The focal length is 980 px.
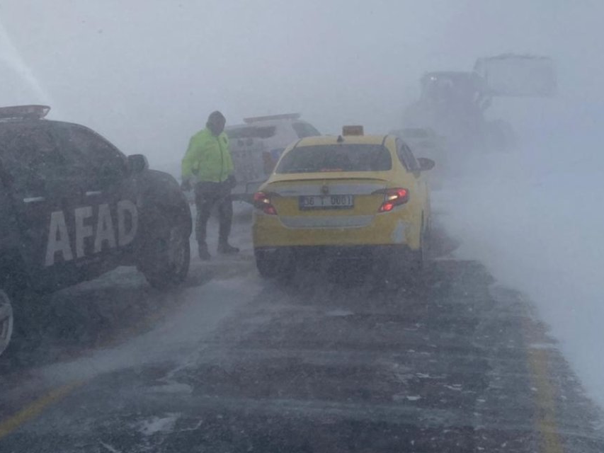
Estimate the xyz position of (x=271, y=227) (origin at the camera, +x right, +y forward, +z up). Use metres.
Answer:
(-0.30, 9.58, -0.01)

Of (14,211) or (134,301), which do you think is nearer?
(14,211)

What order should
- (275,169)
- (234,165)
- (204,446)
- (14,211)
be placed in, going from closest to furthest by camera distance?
(204,446) → (14,211) → (275,169) → (234,165)

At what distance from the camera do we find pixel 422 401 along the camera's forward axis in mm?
6015

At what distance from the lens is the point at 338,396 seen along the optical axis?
6130 millimetres

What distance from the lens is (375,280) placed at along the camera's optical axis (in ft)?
33.7

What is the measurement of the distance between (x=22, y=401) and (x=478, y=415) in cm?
280

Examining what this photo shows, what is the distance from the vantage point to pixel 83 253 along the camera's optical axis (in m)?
8.05

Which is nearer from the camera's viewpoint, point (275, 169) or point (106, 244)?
point (106, 244)

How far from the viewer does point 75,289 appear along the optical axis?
32.5 ft

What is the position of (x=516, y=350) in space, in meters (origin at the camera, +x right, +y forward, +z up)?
(1.58, 7.36, -0.92)

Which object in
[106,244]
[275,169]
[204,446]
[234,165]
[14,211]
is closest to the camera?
[204,446]

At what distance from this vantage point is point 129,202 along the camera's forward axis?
8977mm

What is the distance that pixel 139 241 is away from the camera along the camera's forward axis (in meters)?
9.21

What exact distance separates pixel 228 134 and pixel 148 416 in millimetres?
11230

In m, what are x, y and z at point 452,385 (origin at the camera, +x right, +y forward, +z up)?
(0.97, 6.38, -1.02)

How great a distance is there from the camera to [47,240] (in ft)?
24.6

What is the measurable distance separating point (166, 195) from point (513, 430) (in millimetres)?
5098

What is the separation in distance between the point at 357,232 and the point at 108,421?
4.22m

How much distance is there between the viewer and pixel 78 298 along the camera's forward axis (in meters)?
9.50

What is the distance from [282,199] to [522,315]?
2.51 m

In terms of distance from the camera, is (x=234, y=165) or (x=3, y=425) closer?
(x=3, y=425)

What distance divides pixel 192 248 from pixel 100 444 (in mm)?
7773
